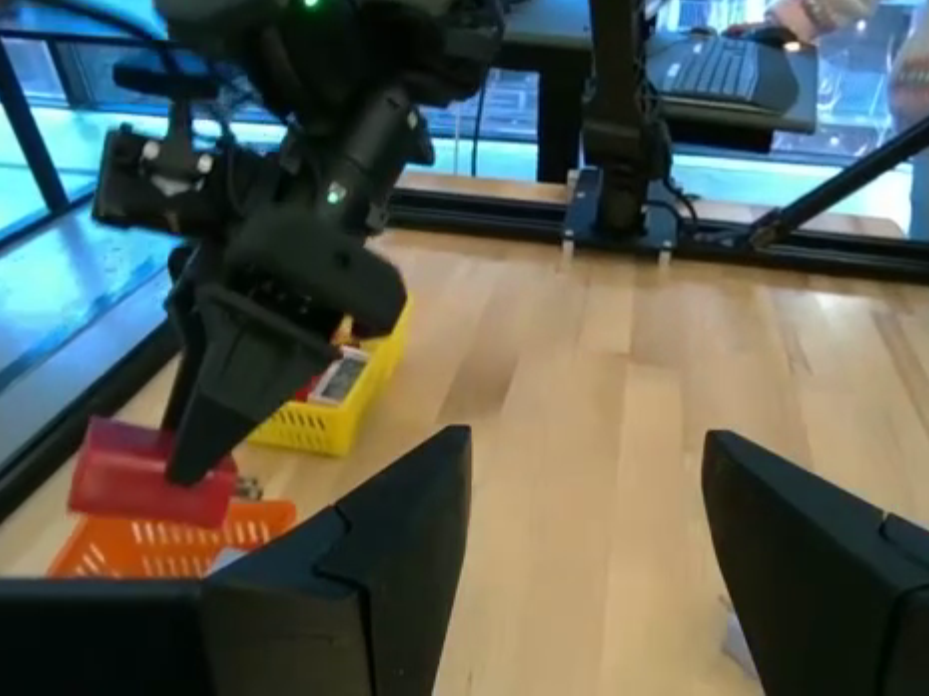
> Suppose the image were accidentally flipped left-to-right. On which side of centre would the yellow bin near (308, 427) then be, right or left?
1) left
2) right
2
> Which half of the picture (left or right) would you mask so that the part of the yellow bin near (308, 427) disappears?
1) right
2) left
2
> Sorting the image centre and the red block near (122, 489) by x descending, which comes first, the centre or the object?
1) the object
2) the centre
2
